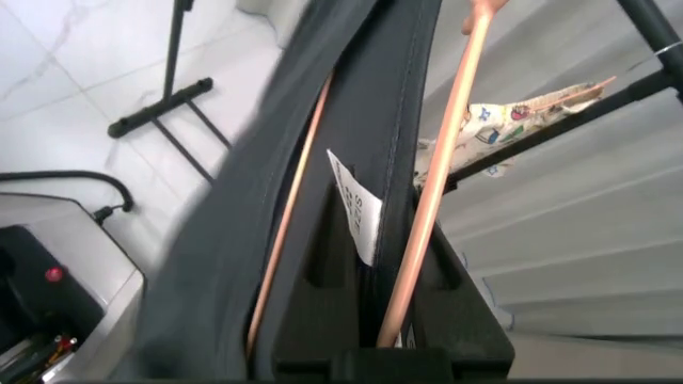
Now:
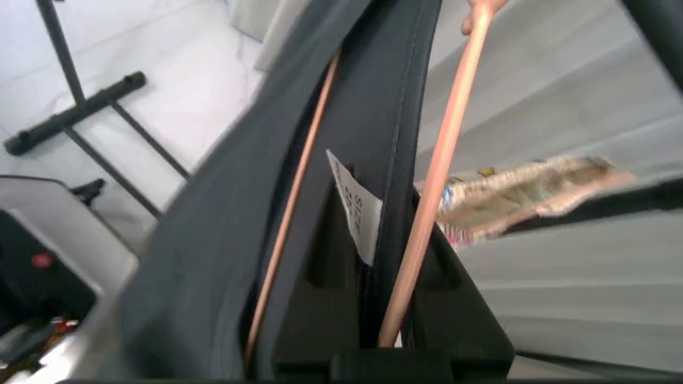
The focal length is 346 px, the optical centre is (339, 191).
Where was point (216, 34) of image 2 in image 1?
[266, 52]
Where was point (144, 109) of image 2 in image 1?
[212, 108]
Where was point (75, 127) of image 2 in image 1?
[159, 118]
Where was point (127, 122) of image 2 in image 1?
[199, 117]
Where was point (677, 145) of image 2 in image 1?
[649, 127]
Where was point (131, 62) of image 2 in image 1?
[203, 70]
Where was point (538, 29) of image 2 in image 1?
[540, 40]
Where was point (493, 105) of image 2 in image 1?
[506, 102]
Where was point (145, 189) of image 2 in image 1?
[213, 172]
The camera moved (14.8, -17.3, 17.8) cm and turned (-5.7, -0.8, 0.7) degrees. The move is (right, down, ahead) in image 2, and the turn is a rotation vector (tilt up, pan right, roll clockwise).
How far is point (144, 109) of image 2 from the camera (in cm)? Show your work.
Match in image 1: (212, 108)
Lens distortion: small
Without the rotation = (212, 108) rotated by (5.7, 0.8, -0.7) degrees = (213, 73)
Parallax in x = 213 - 144 = 69 px
Pixels from centre = 213 - 339 = -126 px
Depth = (focal length * move right - pixels from centre * move ahead) / parallax = (346 * 14.8 - (-126) * 17.8) / 69 = (5120.8 - (-2242.8)) / 69 = 7363.6 / 69 = 106.7 cm
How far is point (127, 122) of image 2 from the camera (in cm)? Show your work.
Match in image 1: (199, 117)
Lens distortion: small
Without the rotation = (199, 117) rotated by (5.7, 0.8, -0.7) degrees = (200, 82)
Parallax in x = 200 - 127 = 73 px
Pixels from centre = 200 - 339 = -139 px
Depth = (focal length * move right - pixels from centre * move ahead) / parallax = (346 * 14.8 - (-139) * 17.8) / 73 = (5120.8 - (-2474.2)) / 73 = 7595 / 73 = 104.0 cm
